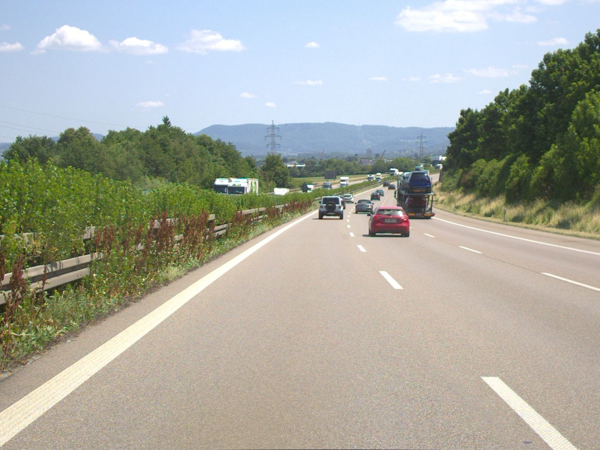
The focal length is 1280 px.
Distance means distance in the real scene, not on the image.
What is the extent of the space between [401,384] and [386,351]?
7.46 ft

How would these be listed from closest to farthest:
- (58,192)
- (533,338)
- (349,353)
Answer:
1. (349,353)
2. (533,338)
3. (58,192)

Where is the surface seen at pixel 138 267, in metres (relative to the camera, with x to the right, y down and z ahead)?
(-2.49, 0.66, 19.84)

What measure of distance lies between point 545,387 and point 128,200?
12.1 metres

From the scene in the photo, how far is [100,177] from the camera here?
20527mm

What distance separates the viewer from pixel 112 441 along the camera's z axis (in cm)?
828

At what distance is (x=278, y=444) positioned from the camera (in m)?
8.16

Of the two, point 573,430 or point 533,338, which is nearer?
point 573,430

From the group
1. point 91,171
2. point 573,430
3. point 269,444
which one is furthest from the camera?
point 91,171

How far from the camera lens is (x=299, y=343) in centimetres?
1398

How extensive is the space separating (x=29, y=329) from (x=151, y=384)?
214 centimetres

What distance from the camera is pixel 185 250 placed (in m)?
26.7

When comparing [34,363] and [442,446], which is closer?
[442,446]

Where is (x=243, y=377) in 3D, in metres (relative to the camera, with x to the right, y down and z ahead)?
(-0.50, 1.33, 11.29)

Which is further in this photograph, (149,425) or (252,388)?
(252,388)

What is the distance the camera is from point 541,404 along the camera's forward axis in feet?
32.4

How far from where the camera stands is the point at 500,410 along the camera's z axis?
961 centimetres

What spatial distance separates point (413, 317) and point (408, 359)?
15.7ft

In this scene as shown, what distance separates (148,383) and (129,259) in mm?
9192

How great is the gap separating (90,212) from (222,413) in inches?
352

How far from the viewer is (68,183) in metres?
17.2

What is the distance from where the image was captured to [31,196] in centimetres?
1570

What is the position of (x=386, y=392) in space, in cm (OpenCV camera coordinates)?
(70, 134, 1037)
